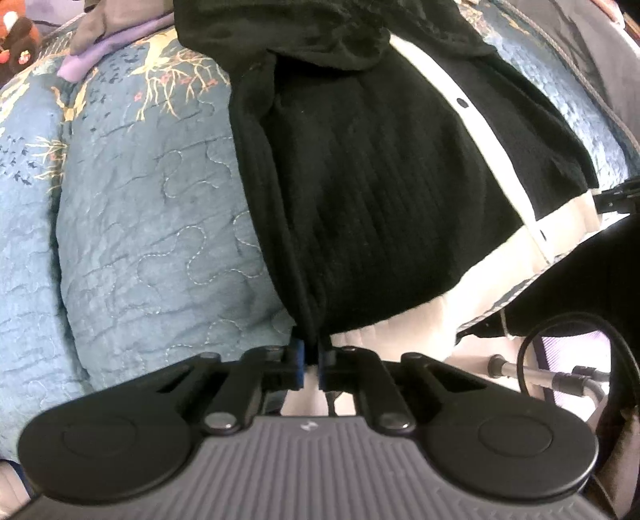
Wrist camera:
**Question:** Distance from pixel (312, 62) to pixel (225, 41)?
a: 97 millimeters
b: 140 millimeters
c: 295 millimeters
d: 203 millimeters
**Answer:** a

**Question:** How far apart are pixel (145, 137) and pixel (324, 96) in real space, point to point?
a: 147 millimeters
b: 288 millimeters
**Answer:** a

**Question:** what is distance of pixel (67, 391) to the camera
a: 190 millimeters
b: 335 millimeters
**Answer:** a

**Question:** I need the actual distance from pixel (67, 391) to pixel (343, 24), not the on-screen one.
a: 419 millimeters
b: 1337 millimeters
c: 748 millimeters
**Answer:** a

**Question:** Depth estimate for pixel (324, 96), please.
a: 355 millimeters
b: 188 millimeters
c: 100 millimeters
d: 668 millimeters
**Answer:** b

**Question:** Is pixel (225, 41) out past 300 millimeters from the camera?
a: Yes
b: No
**Answer:** b

